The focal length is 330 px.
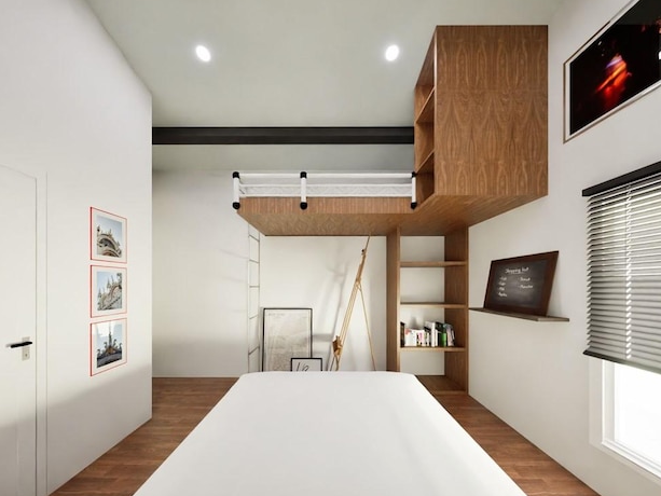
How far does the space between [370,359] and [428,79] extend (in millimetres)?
3304

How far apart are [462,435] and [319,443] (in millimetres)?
598

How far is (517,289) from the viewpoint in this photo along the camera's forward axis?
2.60 meters

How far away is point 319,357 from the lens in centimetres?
434

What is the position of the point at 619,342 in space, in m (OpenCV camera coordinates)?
(1.49, 0.49, 1.72)

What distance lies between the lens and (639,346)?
1.59 metres

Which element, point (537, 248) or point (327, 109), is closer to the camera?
point (537, 248)

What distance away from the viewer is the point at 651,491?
1546 mm

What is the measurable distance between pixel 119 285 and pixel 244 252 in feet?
6.31

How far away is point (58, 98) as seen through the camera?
1.93m

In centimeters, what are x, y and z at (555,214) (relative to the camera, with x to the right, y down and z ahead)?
(152, -23, 224)

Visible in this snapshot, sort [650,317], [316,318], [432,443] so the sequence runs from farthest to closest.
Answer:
[316,318] → [650,317] → [432,443]

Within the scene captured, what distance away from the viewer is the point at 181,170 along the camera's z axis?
172 inches

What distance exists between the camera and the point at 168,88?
9.43 ft

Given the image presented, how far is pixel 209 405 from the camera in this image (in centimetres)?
322

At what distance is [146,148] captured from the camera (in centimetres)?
287

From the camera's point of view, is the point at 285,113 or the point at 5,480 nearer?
the point at 5,480

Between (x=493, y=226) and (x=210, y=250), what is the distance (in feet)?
11.1

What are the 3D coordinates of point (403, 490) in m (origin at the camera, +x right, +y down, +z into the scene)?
(0.23, 0.75, 1.02)

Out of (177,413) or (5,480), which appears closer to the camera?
(5,480)

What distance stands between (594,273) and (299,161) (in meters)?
3.14

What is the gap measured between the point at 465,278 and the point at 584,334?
5.50 ft

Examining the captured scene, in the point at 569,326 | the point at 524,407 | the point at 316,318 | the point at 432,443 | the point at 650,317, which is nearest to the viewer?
the point at 432,443
